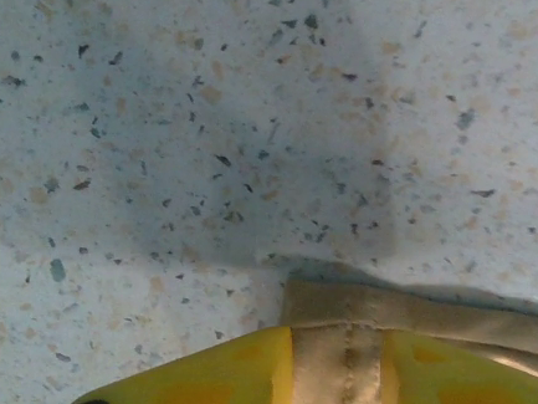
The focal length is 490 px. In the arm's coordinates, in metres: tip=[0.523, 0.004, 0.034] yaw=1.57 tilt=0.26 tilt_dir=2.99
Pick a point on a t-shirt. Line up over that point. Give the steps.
T-shirt: pixel (336, 403)
Where the gripper would land: (333, 319)
Gap right in the image: about 0.001 m
Gap up in the image: about -0.022 m
Image right, in the arm's axes = (cos(yaw), sin(yaw)) = (cos(1.57), sin(1.57)) = (0.001, 1.000)
Image up, in the arm's axes = (-sin(yaw), cos(yaw)) = (-1.000, 0.001)
Move = gap right * image right + gap up * image up = 0.001 * (0.001, 1.000) + (-0.022) * (-1.000, 0.001) = (0.022, 0.001) m
Target = tip + move = (0.523, 0.004) + (0.022, 0.001) = (0.545, 0.005) m
Length of the move = sqrt(0.022^2 + 0.001^2) = 0.022 m
Lined up to begin with (within 0.02 m)? 0.022 >= 0.02, so no
